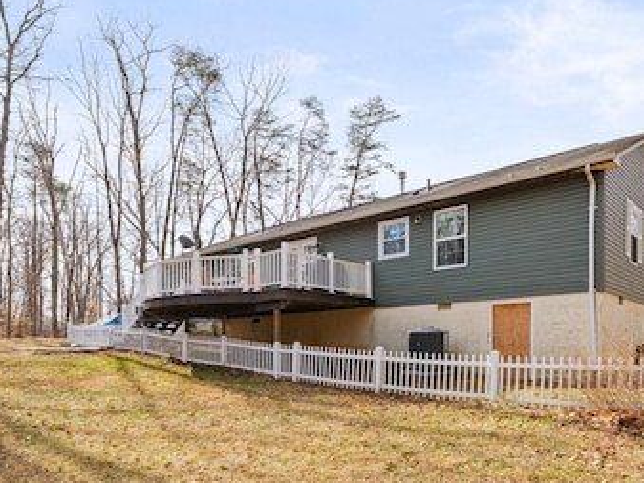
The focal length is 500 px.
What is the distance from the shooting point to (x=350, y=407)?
8531 millimetres

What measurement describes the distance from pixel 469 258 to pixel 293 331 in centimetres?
690

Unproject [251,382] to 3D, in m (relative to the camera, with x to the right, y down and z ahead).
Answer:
(-1.60, 3.22, 11.12)

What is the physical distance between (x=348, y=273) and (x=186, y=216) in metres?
17.3

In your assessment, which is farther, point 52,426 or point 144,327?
point 144,327

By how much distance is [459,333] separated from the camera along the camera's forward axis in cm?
1260

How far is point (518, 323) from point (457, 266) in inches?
82.5

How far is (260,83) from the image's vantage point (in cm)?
2905

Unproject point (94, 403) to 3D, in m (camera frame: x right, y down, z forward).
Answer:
(-3.89, 2.80, 8.37)

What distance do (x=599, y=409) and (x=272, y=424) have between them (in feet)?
15.7

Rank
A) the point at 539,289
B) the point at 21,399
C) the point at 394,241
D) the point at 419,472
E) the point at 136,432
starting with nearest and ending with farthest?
the point at 419,472 → the point at 136,432 → the point at 21,399 → the point at 539,289 → the point at 394,241

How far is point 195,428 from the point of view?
7.01 meters

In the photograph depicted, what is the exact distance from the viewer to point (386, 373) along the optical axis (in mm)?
9988

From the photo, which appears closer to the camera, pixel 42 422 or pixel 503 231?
pixel 42 422

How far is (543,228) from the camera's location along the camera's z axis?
11679mm

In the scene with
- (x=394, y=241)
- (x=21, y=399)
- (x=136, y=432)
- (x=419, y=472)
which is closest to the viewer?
(x=419, y=472)

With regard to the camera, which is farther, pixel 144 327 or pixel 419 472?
pixel 144 327

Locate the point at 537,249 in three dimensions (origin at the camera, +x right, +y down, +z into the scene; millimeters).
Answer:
(4956, 226, 11661)

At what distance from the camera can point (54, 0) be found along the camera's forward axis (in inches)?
931

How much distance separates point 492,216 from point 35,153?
2571 centimetres

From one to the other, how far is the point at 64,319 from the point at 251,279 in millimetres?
29258

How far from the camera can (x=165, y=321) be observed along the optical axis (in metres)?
17.7

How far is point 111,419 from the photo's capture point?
24.3 ft
